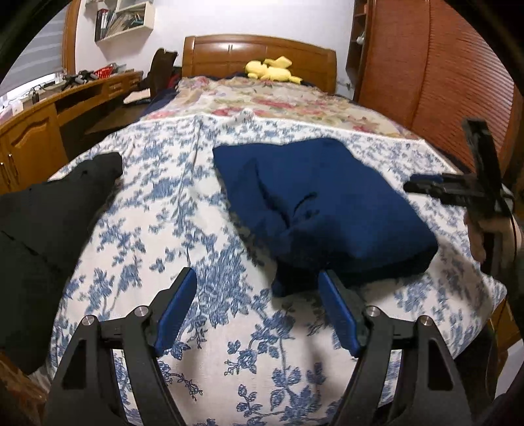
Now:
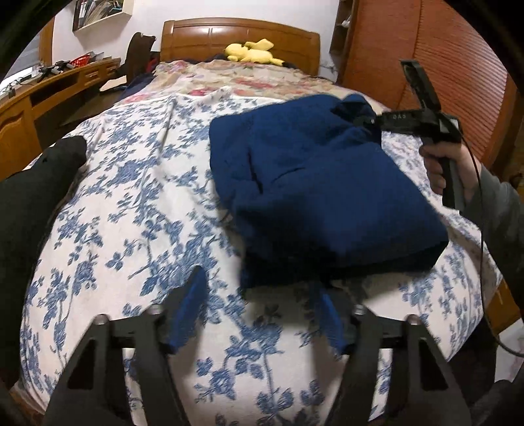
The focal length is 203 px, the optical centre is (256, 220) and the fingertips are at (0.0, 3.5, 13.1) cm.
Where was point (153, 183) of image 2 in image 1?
[189, 201]
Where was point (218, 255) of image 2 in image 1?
[246, 264]
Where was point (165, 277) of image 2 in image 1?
[203, 276]
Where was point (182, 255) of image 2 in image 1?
[217, 260]
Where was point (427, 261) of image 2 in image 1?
[420, 267]
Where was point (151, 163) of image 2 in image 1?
[185, 183]
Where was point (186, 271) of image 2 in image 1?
[220, 271]
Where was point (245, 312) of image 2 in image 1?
[267, 307]
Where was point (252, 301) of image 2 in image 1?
[272, 300]
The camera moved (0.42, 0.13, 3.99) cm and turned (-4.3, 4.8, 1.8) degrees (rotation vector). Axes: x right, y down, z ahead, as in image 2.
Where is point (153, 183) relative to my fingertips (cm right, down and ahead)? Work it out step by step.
In image 1: (189, 201)
Lens distortion: too large to triangulate
Estimated depth ~ 18.8 cm
Right of the camera ~ -10.8 cm
Down from the camera ~ -3.9 cm
Offset = (right, down, depth) - fingertips = (-10.8, -3.9, 18.8) - (0.0, 3.5, 13.1) = (-10.8, -7.4, 5.7) cm
Would closing now pinch that exact spot? no
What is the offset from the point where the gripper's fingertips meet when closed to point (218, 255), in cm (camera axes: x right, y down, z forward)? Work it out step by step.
In image 1: (246, 264)
Lens distortion: too large to triangulate
Estimated depth ~ 14.3 cm
Right of the camera = (x - centre x) * depth / focal length = (218 - 256) * 14.3 / 203 = -2.7 cm
Down from the camera = (y - centre y) * depth / focal length = (255 - 220) * 14.3 / 203 = 2.5 cm
Offset = (right, down, depth) - fingertips = (-2.7, 2.5, 14.3) - (0.0, 3.5, 13.1) = (-2.7, -1.0, 1.2) cm
Would closing now pinch that exact spot? maybe
